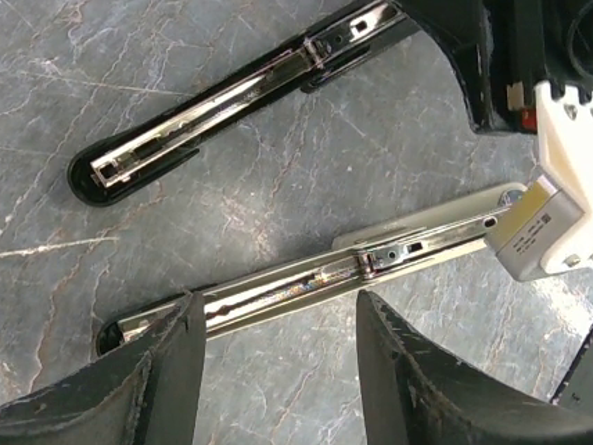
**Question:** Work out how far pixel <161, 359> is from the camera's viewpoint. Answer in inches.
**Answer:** 3.8 in

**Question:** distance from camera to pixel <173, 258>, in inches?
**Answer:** 11.1 in

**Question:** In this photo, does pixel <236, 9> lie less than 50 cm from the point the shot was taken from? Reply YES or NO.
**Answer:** YES

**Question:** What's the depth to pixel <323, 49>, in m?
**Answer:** 0.295 m

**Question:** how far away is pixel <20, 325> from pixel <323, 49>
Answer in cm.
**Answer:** 20.7 cm

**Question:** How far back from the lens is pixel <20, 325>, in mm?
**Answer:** 252 mm

